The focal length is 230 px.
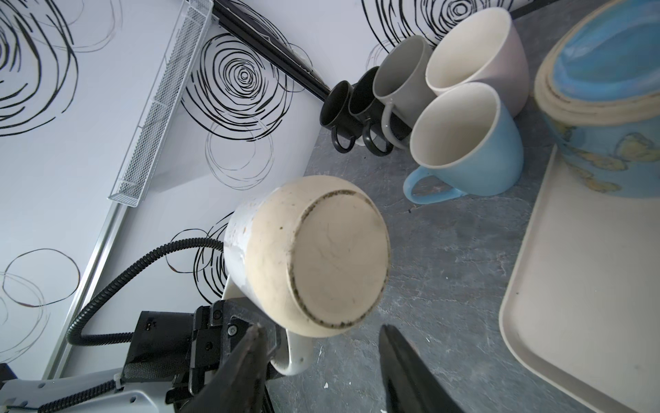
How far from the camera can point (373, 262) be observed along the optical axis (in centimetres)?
11.1

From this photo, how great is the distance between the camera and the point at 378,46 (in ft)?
1.698

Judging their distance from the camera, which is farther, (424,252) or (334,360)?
(334,360)

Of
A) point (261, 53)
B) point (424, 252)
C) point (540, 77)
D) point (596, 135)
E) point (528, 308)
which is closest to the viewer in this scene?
point (596, 135)

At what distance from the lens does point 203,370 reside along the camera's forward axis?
19.7 cm

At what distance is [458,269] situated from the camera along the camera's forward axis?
0.886 feet

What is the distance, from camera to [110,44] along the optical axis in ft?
1.644

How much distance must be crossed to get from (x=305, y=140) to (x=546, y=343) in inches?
27.04

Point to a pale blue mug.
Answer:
(464,150)

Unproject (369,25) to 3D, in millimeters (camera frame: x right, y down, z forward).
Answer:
(98, -352, 483)

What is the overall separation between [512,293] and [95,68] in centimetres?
80.3

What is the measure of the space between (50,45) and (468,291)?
83.1cm

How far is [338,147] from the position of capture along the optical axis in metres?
0.439

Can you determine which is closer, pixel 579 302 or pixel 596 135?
pixel 596 135

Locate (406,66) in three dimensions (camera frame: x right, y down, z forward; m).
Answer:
(0.118, -0.183, 0.326)

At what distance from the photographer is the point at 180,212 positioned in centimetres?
61.8

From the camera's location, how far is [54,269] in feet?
1.645

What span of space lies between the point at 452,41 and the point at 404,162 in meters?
0.167
